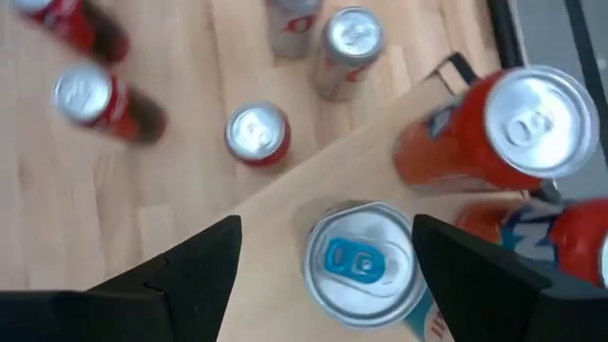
In this picture, the orange-red can at (511, 137) is positioned, with respect to the red can at (102, 104), to the right.
Gripper direction (vertical, image) to get away from the red can at (102, 104): down.
the depth move for the red can at (102, 104) to reach the orange-red can at (511, 137), relative to the camera, is closer
